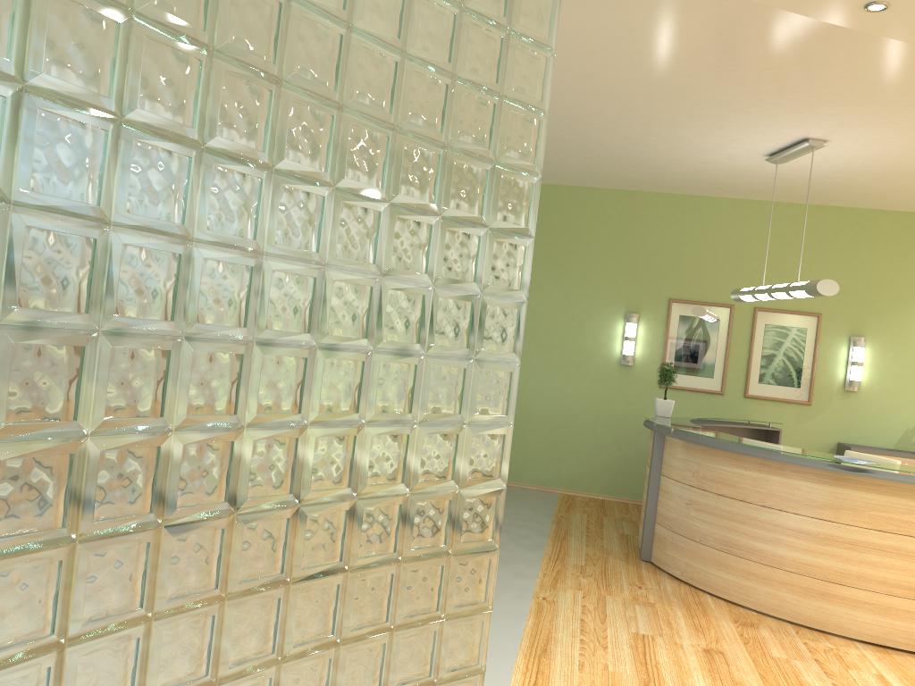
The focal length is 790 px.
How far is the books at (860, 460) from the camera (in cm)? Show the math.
Edge pixels: (841, 456), (874, 463)
Actual size ~ 22.4 cm
Apparent size = sqrt((874 - 841)**2 + (463 - 456)**2) = 34 px
Distance = focal length * actual size / apparent size = 790 * 22.4 / 34 = 520.5 cm
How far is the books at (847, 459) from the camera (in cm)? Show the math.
Edge pixels: (833, 456), (863, 460)
Actual size ~ 20.0 cm
Apparent size = sqrt((863 - 833)**2 + (460 - 456)**2) = 30 px
Distance = focal length * actual size / apparent size = 790 * 20.0 / 30 = 526.7 cm
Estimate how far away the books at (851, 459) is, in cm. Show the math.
Edge pixels: (833, 456), (873, 463)
Actual size ~ 26.6 cm
Apparent size = sqrt((873 - 833)**2 + (463 - 456)**2) = 41 px
Distance = focal length * actual size / apparent size = 790 * 26.6 / 41 = 512.5 cm
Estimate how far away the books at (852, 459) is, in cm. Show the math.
Edge pixels: (833, 456), (874, 463)
Actual size ~ 27.2 cm
Apparent size = sqrt((874 - 833)**2 + (463 - 456)**2) = 42 px
Distance = focal length * actual size / apparent size = 790 * 27.2 / 42 = 511.6 cm
